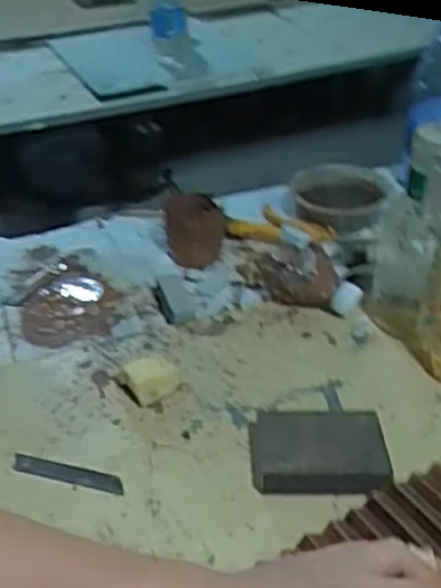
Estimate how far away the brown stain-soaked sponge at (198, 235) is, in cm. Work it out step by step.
Endpoints: (195, 192), (195, 269)
Real span ≈ 8.7 cm
Span in the image = 269 - 192 = 77 px
Focal length ≈ 730 px
Distance from the camera = focal length · real span / span in the image = 730 · 8.7 / 77 = 82.5 cm
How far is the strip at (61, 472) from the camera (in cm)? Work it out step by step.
Endpoints: (13, 461), (123, 487)
Real span ≈ 9.2 cm
Span in the image = √((123 - 13)² + (487 - 461)²) = 113 px
Distance from the camera = focal length · real span / span in the image = 730 · 9.2 / 113 = 59.4 cm
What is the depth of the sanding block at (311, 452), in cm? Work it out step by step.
Endpoints: (249, 453), (387, 451)
Real span ≈ 11.0 cm
Span in the image = √((387 - 249)² + (453 - 451)²) = 138 px
Distance from the camera = focal length · real span / span in the image = 730 · 11.0 / 138 = 58.2 cm
